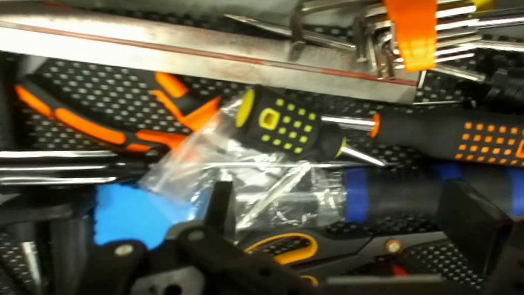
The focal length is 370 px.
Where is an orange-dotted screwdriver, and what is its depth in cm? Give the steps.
Location: (433, 134)
Opposite edges: (438, 158), (443, 109)
Size in pixels = √((443 − 438)² + (158 − 109)²) = 49 px
Physical size ≈ 3.4 cm
Depth = focal length × physical size ÷ size in pixels = 370 × 3.4 ÷ 49 = 25.7 cm
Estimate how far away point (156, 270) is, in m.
0.102
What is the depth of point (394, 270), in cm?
31.4
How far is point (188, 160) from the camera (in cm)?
25.5
